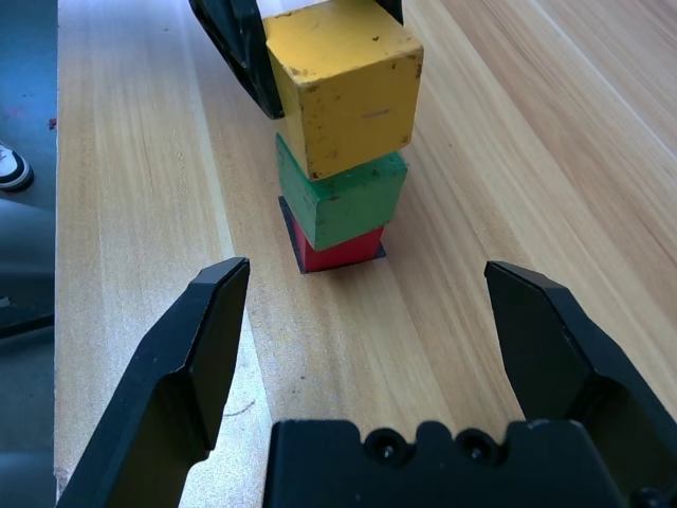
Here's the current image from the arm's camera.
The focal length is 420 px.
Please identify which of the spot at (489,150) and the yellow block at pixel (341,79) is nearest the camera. The yellow block at pixel (341,79) is nearer the lens.
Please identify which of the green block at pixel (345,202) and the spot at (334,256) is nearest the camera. The green block at pixel (345,202) is nearer the lens.
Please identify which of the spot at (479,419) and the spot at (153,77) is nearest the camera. The spot at (479,419) is nearer the lens.
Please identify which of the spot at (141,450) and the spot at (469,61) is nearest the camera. The spot at (141,450) is nearer the lens.
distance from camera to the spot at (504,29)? About 35.0 cm from the camera.
